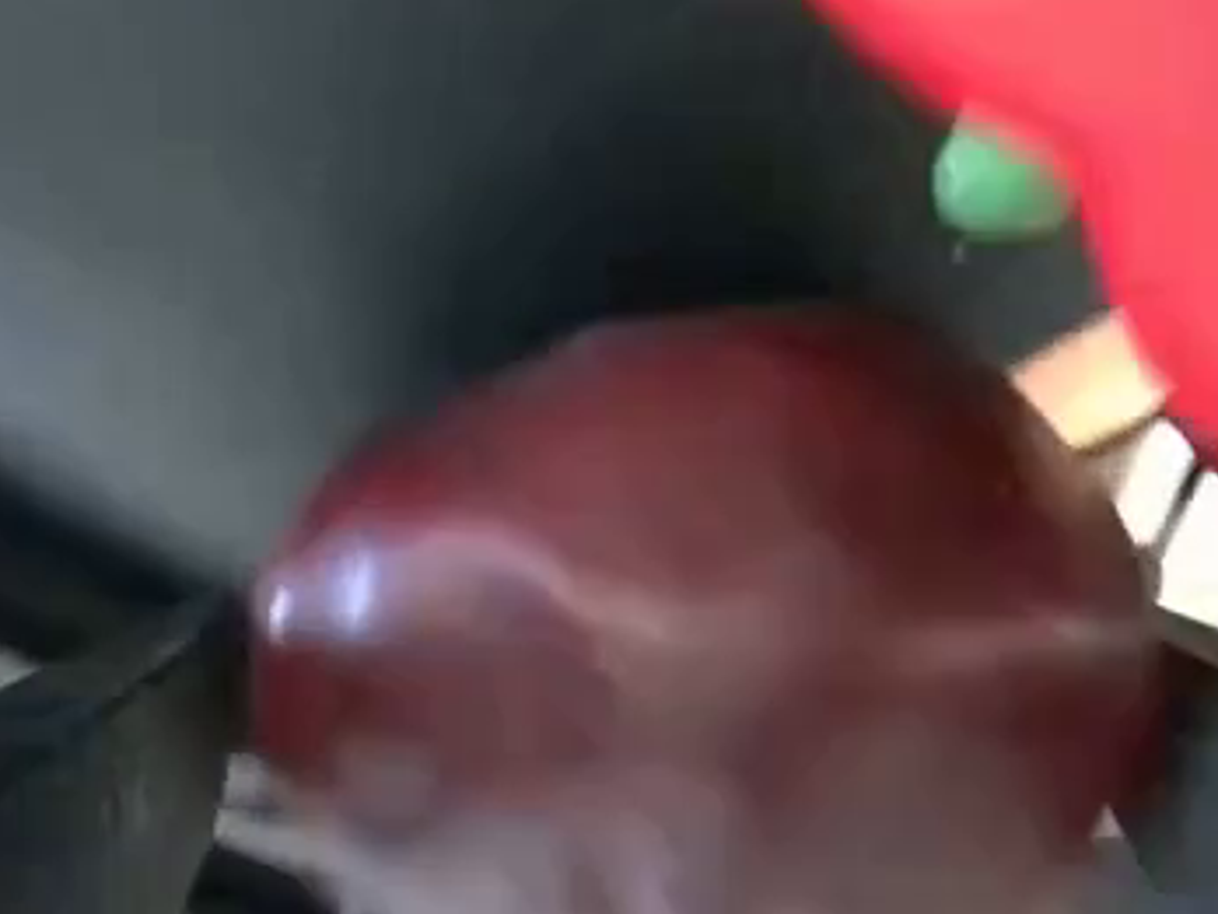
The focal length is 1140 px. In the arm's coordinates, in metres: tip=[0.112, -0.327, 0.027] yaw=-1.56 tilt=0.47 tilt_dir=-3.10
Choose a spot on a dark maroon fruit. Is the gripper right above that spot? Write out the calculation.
Dark maroon fruit: at (708, 660)
Spot straight below the gripper: (664, 638)
Error right in the picture ≈ 0.000 m
Error up in the picture ≈ 0.024 m
Picture right, in the arm's axes = (cos(yaw), sin(yaw)) = (cos(-1.56), sin(-1.56)) = (0.011, -1.000)
Picture up, in the arm's axes = (-sin(yaw), cos(yaw)) = (1.000, 0.011)
Move = error right × picture right + error up × picture up = 0.000 × (0.011, -1.000) + 0.024 × (1.000, 0.011) = (0.024, 0.000) m
Goal = tip + move = (0.112, -0.327) + (0.024, 0.000) = (0.136, -0.327) m
Distance to move = √(0.024² + 0.000²) = 0.024 m
Lined up (within 0.02 m)? 0.024 ≥ 0.02, so no
